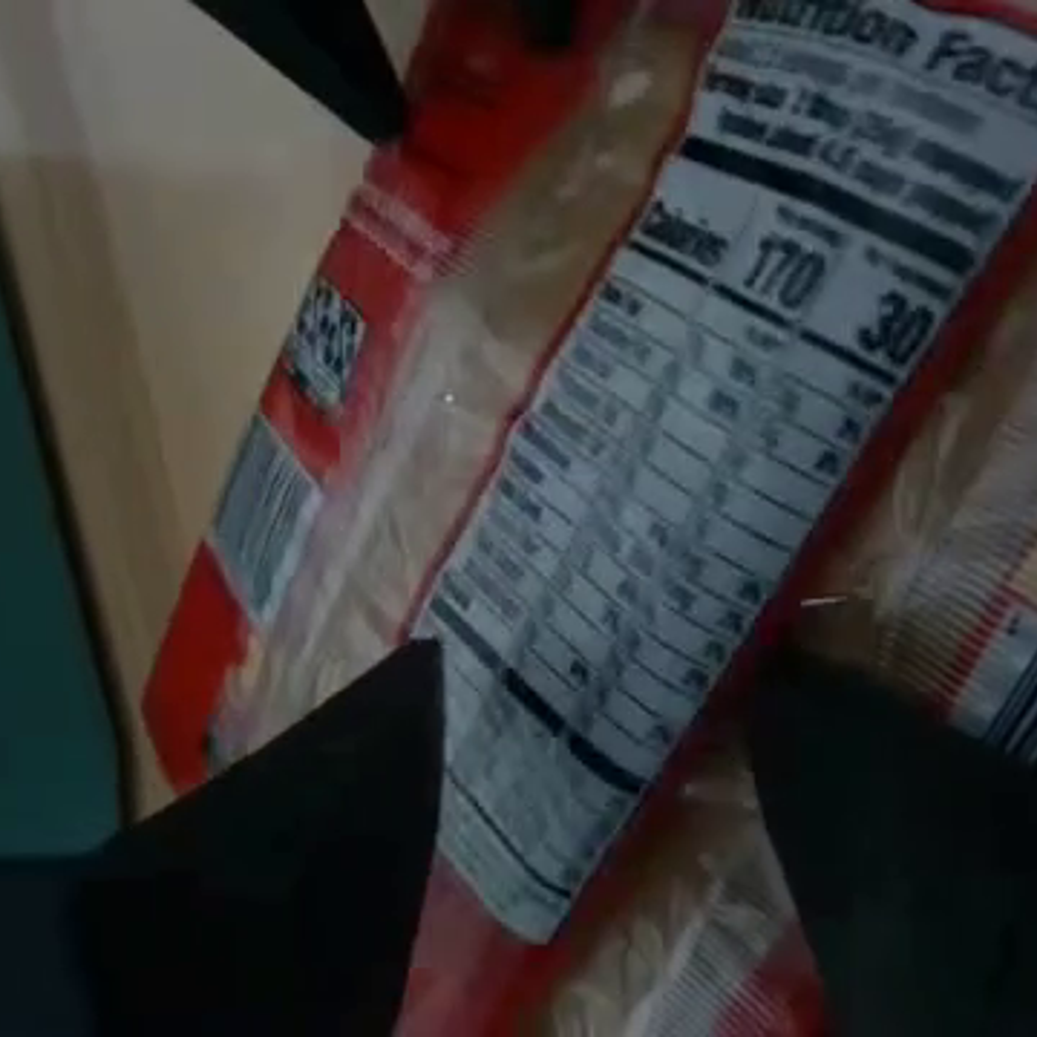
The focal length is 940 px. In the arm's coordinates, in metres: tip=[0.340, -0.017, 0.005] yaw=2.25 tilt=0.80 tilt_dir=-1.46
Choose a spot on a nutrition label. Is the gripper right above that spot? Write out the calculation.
Nutrition label: pixel (669, 491)
Spot straight below the gripper: (649, 684)
Gap right in the image ~ 0.004 m
Gap up in the image ~ 0.024 m
Image right, in the arm's axes = (cos(yaw), sin(yaw)) = (cos(2.25), sin(2.25)) = (-0.628, 0.778)
Image up, in the arm's axes = (-sin(yaw), cos(yaw)) = (-0.778, -0.628)
Move = gap right * image right + gap up * image up = 0.004 * (-0.628, 0.778) + 0.024 * (-0.778, -0.628) = (-0.021, -0.012) m
Target = tip + move = (0.340, -0.017) + (-0.021, -0.012) = (0.319, -0.029) m
Length of the move = sqrt((-0.021)**2 + (-0.012)**2) = 0.024 m
Lined up (within 0.02 m)? 0.024 >= 0.02, so no
